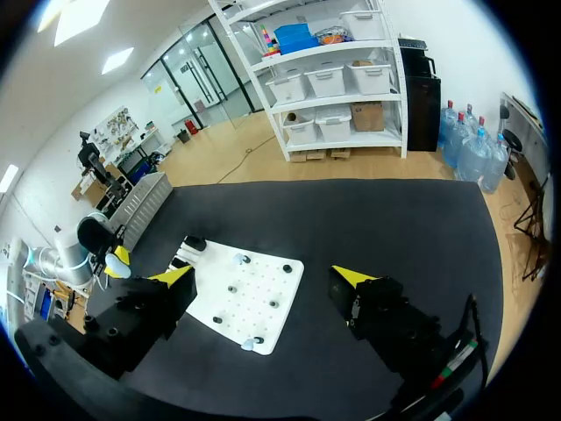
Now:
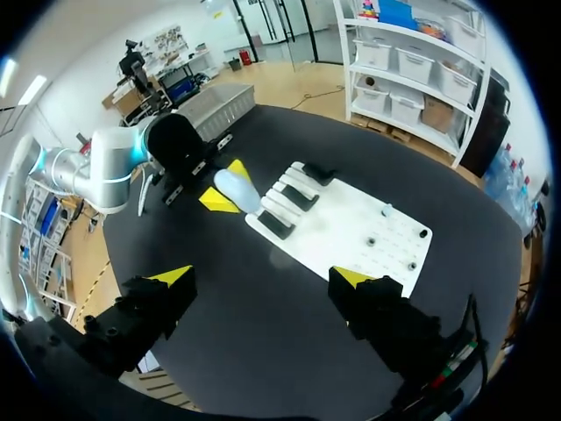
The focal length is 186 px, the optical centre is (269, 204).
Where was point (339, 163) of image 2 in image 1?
[221, 225]
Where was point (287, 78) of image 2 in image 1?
[230, 138]
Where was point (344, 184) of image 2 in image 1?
[216, 244]
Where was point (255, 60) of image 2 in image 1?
[200, 127]
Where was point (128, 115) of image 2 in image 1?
[97, 204]
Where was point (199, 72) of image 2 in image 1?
[153, 151]
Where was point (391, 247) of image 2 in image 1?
[254, 290]
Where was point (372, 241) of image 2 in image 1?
[232, 289]
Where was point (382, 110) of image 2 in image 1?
[315, 138]
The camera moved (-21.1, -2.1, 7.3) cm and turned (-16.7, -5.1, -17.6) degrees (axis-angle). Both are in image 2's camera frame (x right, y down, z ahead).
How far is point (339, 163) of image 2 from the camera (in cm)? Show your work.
In image 1: (221, 225)
Lens distortion: too large to triangulate
Depth ~ 34.4 cm
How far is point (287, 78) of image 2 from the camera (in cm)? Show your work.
In image 1: (230, 138)
Lens distortion: too large to triangulate
Depth ~ 239.8 cm
